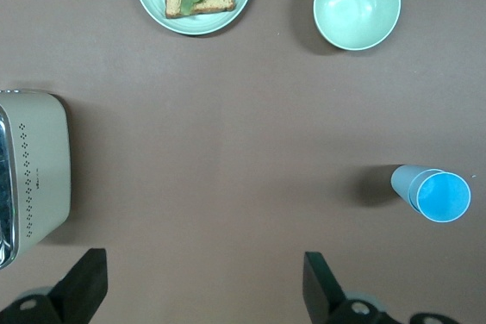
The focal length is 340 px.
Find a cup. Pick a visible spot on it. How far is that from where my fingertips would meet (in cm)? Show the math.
Where the fingertips would meet: pixel (205, 269), depth ≈ 16.4 cm
Cup: pixel (437, 193), depth ≈ 52.8 cm
Forward = object depth − fingertip depth = 52.8 − 16.4 = 36.4 cm
Right of the fingertips ≈ 34.6 cm
Down from the fingertips ≈ 1.8 cm
Total distance = √(forward² + right² + down²) = √(36.4² + 34.6² + 1.8²) = 50.3 cm
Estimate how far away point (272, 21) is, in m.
0.57
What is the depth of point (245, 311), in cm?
65.6
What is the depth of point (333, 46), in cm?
57.9
